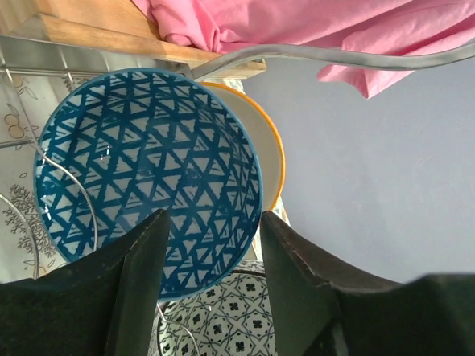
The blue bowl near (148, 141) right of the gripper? no
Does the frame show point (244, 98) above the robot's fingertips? yes
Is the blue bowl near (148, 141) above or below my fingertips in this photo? above
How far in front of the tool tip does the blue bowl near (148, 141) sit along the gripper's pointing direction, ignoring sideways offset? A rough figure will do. 4 cm
